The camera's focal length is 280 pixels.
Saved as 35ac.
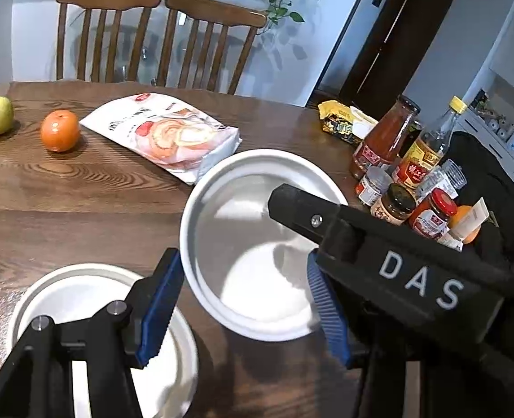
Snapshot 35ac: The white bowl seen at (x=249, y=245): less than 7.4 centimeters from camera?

no

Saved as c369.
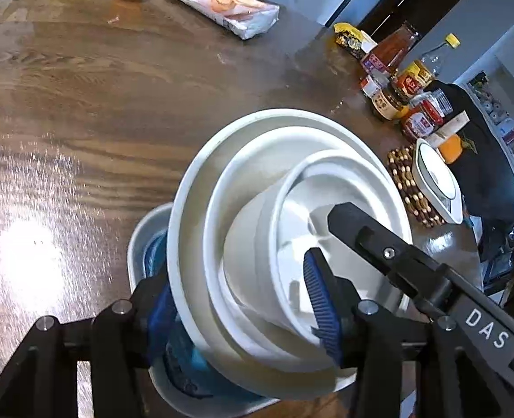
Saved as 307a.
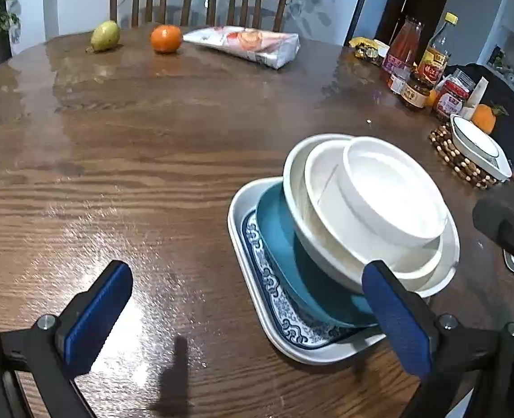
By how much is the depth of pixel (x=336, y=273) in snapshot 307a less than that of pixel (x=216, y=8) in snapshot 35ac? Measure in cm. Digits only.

75.4

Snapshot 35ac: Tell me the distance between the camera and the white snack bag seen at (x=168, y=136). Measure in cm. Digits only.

32.5

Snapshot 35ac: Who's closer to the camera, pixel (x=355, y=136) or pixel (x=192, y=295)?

pixel (x=192, y=295)

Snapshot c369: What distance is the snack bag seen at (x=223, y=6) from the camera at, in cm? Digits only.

32.8

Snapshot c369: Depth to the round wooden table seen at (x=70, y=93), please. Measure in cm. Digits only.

19.5

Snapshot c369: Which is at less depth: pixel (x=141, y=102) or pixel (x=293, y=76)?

pixel (x=141, y=102)

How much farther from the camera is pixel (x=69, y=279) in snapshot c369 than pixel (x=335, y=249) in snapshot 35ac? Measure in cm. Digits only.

8.0

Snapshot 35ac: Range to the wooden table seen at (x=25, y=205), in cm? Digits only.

23.5

